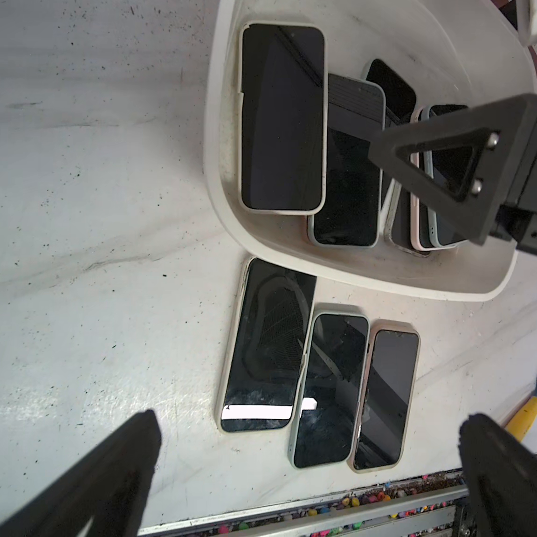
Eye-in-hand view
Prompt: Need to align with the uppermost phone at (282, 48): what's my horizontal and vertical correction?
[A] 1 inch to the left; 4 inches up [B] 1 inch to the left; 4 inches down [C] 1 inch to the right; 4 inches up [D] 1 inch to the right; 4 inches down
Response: A

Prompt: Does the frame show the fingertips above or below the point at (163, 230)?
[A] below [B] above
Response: A

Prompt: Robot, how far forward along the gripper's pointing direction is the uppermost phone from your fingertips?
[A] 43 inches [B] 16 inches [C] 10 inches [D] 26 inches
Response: C

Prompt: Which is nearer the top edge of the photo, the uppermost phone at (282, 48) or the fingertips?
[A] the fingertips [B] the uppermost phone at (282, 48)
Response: B

